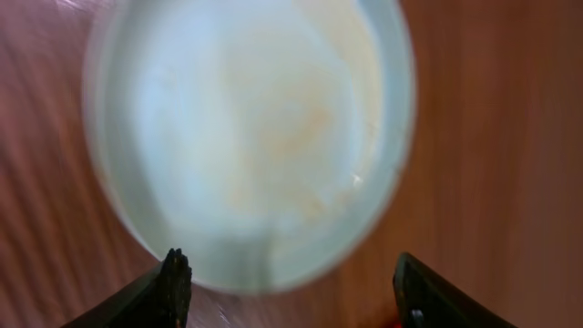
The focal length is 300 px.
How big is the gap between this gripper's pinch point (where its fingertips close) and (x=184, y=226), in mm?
73

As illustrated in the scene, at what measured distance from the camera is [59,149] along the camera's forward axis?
0.367 ft

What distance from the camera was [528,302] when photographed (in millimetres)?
501

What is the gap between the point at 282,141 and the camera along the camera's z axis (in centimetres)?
16.5

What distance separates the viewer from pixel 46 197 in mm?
113

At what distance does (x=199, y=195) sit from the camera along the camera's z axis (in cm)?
14.6

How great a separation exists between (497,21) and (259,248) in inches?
11.93

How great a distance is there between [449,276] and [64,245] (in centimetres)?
36.8

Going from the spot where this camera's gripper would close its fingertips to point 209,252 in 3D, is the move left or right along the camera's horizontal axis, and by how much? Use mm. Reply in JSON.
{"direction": "left", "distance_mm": 43}

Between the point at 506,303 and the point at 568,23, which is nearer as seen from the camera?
the point at 568,23

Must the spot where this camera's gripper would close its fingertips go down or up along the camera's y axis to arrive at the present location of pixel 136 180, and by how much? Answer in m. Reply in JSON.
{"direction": "up", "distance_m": 0.027}

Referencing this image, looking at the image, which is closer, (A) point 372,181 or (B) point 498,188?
(A) point 372,181

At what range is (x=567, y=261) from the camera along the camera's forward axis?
438 mm

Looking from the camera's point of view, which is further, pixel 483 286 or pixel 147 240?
pixel 483 286

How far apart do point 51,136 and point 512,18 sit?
1.266 feet

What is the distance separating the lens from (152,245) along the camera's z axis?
139 millimetres

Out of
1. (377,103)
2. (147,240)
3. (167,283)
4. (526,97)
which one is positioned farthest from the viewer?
(526,97)

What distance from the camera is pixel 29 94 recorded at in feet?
0.338

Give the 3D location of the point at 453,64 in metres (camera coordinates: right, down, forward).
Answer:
(0.137, -0.086, 0.251)

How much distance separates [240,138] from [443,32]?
19.3 cm

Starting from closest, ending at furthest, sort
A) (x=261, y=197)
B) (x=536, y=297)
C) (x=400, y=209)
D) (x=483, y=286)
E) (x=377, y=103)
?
1. (x=261, y=197)
2. (x=377, y=103)
3. (x=400, y=209)
4. (x=483, y=286)
5. (x=536, y=297)

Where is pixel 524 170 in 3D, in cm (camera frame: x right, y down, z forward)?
(32.0, 0.8, 40.4)

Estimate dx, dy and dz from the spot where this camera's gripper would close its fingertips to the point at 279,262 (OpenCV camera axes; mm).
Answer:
(-7, 28, 91)

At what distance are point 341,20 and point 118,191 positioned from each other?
144 millimetres

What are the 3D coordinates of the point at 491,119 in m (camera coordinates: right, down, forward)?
(0.213, -0.049, 0.314)

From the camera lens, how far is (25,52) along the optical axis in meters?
0.100

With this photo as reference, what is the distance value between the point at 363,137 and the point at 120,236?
153 millimetres
